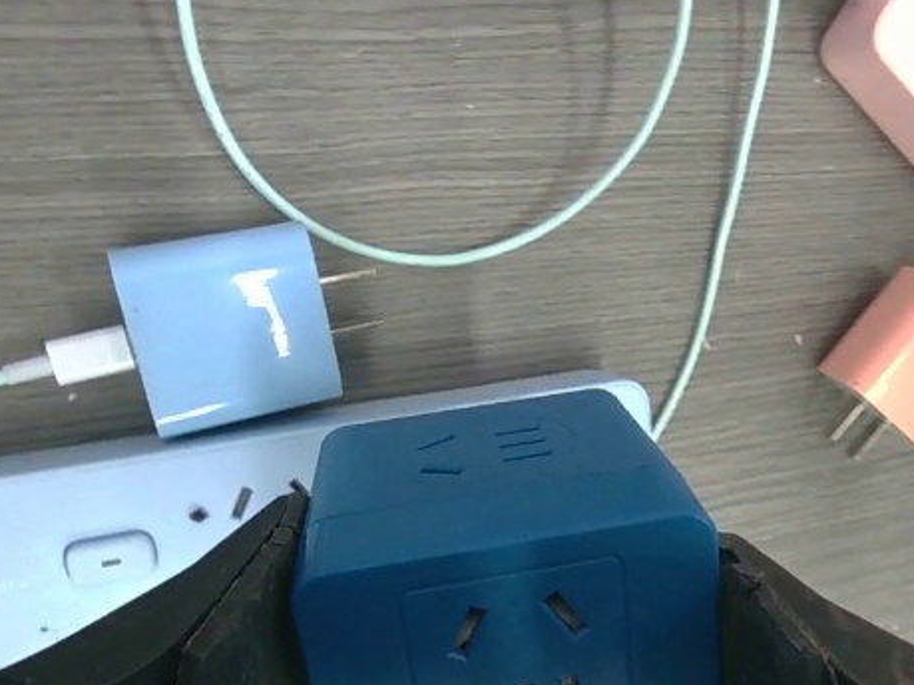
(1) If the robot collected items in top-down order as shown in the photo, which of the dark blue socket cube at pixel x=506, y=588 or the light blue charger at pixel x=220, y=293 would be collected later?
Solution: the dark blue socket cube
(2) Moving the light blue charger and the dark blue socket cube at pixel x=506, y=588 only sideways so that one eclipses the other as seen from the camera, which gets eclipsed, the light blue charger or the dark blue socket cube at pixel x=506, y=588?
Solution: the light blue charger
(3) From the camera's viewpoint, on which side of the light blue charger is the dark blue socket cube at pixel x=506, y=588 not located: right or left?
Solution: left
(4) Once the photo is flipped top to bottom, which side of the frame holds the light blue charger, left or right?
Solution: left
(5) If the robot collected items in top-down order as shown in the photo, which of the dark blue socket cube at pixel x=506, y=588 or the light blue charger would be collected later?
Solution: the dark blue socket cube
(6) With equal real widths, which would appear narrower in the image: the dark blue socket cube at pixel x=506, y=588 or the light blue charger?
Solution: the light blue charger
